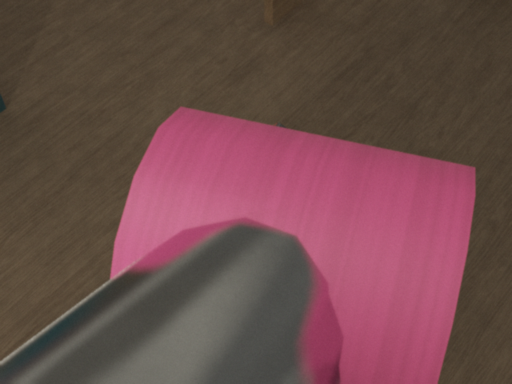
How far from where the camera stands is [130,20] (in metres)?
2.30

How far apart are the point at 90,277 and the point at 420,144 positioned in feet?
3.01

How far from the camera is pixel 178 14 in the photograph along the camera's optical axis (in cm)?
231.6

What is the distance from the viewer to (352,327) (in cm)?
24.6

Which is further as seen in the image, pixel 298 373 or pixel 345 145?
pixel 345 145

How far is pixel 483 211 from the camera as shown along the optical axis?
183.6cm

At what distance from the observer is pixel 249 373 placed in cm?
21.0

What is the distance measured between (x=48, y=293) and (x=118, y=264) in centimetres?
151.9

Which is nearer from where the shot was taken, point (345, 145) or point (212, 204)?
point (212, 204)

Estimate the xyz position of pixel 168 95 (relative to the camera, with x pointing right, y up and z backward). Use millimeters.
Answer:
(-247, 272, -2096)

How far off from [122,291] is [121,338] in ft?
0.08

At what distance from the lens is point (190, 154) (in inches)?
10.61

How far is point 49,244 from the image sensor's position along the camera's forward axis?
5.865 feet

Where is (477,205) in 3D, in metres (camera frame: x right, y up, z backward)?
(0.550, -0.033, -1.848)

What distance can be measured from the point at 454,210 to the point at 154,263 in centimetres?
10.2

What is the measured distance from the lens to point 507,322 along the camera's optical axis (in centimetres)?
164.6

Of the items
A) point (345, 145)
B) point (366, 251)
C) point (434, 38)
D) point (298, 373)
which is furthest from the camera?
point (434, 38)

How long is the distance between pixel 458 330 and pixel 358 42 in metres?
0.97

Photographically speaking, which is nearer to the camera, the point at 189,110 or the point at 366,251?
the point at 366,251

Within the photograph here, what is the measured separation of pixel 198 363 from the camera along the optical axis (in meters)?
0.20

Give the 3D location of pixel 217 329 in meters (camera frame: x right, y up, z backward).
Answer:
(-0.011, -0.039, -0.213)

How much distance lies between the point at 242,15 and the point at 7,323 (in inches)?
46.54

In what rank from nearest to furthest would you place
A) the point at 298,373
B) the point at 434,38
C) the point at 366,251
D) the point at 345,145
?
the point at 298,373, the point at 366,251, the point at 345,145, the point at 434,38
